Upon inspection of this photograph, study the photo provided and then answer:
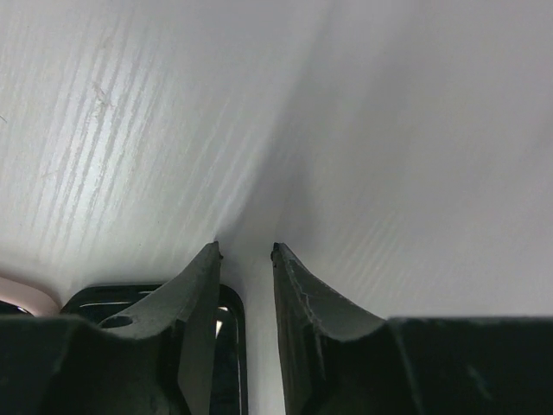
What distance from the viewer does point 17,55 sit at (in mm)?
124

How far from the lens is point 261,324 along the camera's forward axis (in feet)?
0.528

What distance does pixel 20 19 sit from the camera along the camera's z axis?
0.122m

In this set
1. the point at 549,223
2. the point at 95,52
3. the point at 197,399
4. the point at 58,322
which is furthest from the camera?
the point at 549,223

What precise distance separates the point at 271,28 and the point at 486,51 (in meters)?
0.078

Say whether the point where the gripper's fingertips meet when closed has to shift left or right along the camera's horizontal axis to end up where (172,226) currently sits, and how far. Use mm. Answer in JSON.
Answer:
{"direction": "left", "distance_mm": 29}

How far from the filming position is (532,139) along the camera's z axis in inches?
5.90

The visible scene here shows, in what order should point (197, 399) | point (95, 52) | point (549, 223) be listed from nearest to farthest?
point (197, 399) → point (95, 52) → point (549, 223)

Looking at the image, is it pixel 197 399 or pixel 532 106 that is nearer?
pixel 197 399

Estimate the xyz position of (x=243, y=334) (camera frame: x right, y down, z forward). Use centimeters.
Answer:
(-1.4, 5.4, 15.7)

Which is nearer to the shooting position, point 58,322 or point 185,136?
point 58,322

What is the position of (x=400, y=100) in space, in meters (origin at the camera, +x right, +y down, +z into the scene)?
(0.045, -0.039, 0.141)

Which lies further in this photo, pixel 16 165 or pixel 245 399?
pixel 245 399

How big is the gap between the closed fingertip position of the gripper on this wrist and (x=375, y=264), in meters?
0.054

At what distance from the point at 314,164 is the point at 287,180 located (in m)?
0.012

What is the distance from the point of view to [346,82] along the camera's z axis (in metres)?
0.138

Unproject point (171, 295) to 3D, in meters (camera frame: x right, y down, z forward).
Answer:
(-0.026, 0.021, 0.089)

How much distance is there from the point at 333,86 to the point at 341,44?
0.047ft

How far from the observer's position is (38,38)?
0.124 metres

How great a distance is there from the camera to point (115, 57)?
0.128 meters

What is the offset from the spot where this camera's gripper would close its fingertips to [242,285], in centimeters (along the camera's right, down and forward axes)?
(-0.2, 1.5, 0.6)

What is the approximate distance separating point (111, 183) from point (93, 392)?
0.380ft

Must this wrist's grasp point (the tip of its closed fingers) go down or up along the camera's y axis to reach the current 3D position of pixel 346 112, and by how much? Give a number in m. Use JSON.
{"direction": "up", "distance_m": 0.052}

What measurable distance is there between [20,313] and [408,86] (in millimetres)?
173

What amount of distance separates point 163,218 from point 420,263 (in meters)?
0.107

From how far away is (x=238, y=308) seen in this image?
0.154m

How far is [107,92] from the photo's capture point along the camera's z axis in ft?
0.428
